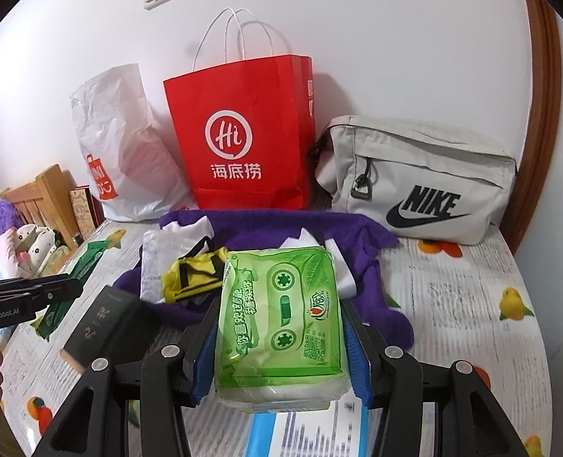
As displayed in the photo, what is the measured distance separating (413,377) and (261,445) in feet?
0.462

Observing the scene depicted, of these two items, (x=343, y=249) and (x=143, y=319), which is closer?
(x=143, y=319)

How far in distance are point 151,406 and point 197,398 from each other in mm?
17

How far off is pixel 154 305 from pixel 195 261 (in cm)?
8.8

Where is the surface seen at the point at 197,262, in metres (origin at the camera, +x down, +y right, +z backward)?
(0.047, -0.115, -0.326)

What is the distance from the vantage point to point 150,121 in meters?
0.427

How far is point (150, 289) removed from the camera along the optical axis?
293 mm

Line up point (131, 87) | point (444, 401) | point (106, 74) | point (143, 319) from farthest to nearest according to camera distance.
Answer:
point (131, 87) > point (106, 74) > point (143, 319) > point (444, 401)

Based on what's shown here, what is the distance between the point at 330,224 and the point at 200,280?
0.211 m

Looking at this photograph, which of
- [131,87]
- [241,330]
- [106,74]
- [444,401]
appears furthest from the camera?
[131,87]

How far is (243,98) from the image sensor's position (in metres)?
0.330

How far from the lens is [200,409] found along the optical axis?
195 millimetres

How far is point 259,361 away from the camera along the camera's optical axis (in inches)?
3.28

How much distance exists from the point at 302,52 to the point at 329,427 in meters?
0.524

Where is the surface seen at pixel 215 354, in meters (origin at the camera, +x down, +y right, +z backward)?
(0.049, -0.026, -0.085)

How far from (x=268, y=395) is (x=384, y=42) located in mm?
501

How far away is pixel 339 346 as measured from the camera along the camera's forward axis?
0.088 meters

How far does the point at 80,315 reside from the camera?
0.287 meters

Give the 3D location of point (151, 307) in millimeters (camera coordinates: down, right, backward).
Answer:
(94, -158, -259)

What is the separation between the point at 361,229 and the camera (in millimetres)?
345

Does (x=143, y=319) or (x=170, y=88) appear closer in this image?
(x=143, y=319)

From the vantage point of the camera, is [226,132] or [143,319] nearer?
[143,319]

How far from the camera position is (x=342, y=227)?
0.375 meters
